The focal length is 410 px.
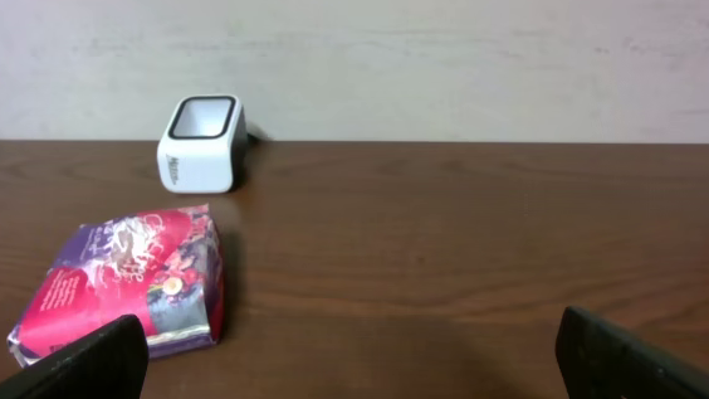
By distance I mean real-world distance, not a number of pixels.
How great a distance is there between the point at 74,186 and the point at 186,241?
31.3 cm

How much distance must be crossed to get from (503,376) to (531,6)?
17.26 inches

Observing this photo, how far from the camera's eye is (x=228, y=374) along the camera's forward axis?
276 millimetres

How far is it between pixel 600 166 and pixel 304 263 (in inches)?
15.73

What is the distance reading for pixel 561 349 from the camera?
3.78 inches

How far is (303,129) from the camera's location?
0.608 m

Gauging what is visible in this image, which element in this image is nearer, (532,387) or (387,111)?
(532,387)

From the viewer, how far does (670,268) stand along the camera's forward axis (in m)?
0.356

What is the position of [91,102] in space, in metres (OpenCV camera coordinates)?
(-0.405, -0.149, 0.613)

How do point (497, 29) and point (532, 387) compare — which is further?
point (497, 29)

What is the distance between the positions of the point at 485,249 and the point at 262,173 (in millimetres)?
297

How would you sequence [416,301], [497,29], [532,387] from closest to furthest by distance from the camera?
[532,387] → [416,301] → [497,29]

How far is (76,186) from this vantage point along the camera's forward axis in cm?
51.0

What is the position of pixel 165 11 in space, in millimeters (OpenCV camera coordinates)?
(-253, -251, 537)

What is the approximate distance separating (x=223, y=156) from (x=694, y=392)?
17.78 inches

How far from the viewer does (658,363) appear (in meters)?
0.068

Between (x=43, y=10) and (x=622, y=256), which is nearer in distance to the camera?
(x=622, y=256)

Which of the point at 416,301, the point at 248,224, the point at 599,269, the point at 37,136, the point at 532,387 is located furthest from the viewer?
the point at 37,136

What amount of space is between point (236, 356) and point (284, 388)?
45 mm

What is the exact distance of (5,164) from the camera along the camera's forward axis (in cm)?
57.7

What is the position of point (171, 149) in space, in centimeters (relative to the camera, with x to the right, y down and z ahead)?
(-20.9, -5.7, 46.0)

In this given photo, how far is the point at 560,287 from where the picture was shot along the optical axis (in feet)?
1.115

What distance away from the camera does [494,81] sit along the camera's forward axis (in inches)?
21.67
